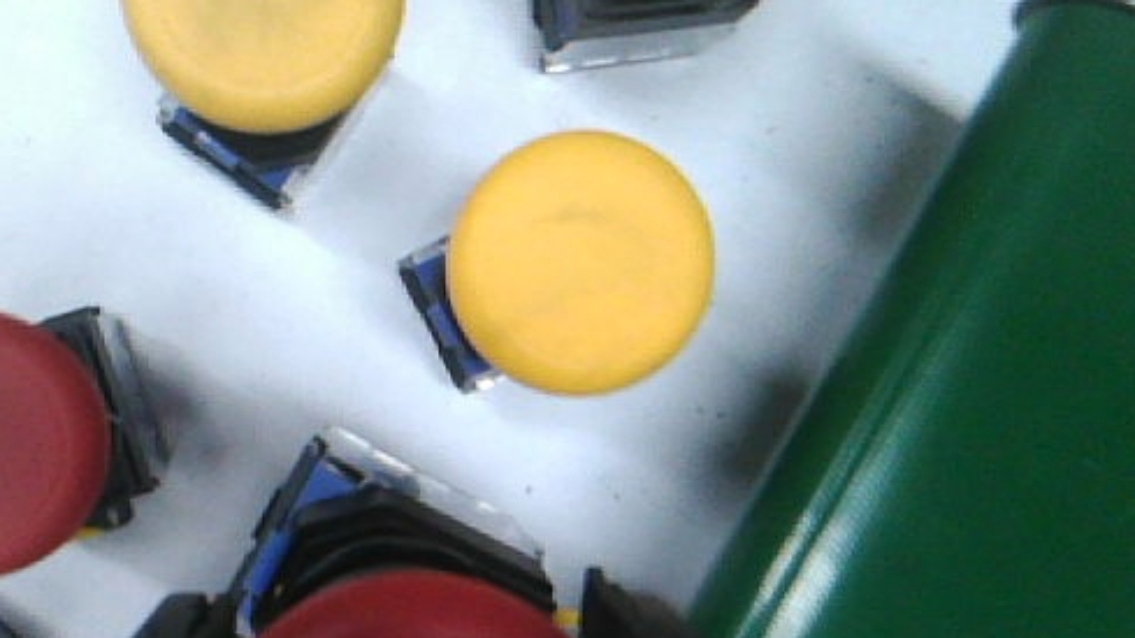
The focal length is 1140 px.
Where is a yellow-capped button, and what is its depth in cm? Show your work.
Position in the image: (579, 247)
Edge pixels: (522, 382), (640, 145)
Size in pixels = √((640 - 522)² + (382 - 145)²) = 265 px
Actual size ≈ 3.7 cm
Distance = focal length · actual size / size in pixels = 1140 · 3.7 / 265 = 15.9 cm
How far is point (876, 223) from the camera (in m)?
0.240
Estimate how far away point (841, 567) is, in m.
0.172
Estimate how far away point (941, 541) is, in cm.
17.1
